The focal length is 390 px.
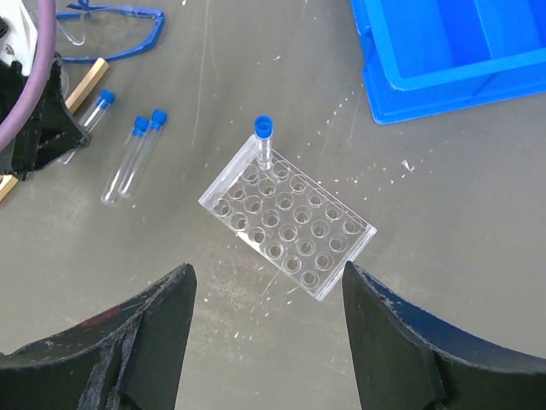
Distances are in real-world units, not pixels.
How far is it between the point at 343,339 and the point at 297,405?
70mm

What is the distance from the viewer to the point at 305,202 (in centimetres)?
35.9

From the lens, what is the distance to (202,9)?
1.300ft

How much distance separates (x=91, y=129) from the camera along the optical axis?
1.259ft

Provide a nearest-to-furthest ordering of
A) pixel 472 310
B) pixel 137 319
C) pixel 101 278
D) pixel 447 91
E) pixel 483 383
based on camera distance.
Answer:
1. pixel 483 383
2. pixel 137 319
3. pixel 447 91
4. pixel 472 310
5. pixel 101 278

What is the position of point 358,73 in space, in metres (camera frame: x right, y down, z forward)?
(0.082, -0.126, 0.375)

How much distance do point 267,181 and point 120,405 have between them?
0.969 feet

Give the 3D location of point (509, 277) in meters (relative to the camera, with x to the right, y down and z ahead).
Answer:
(0.210, 0.064, 0.337)

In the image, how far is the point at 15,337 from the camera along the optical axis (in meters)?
0.357

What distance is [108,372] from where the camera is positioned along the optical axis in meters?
0.071

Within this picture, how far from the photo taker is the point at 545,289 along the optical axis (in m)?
0.334

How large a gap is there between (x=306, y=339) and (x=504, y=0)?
36.9cm

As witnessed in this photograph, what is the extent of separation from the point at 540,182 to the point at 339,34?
0.763ft

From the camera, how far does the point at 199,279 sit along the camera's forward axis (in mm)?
355

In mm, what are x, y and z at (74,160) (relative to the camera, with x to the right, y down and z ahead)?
(-193, -43, 380)

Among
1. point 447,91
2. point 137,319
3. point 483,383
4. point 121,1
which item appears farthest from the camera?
point 121,1

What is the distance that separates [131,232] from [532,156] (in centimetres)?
37.7

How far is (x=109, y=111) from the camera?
0.385 metres

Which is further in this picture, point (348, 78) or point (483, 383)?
point (348, 78)

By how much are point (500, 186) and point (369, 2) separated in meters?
0.198

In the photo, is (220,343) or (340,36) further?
(340,36)

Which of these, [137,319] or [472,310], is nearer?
[137,319]

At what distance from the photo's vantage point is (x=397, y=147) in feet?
1.186
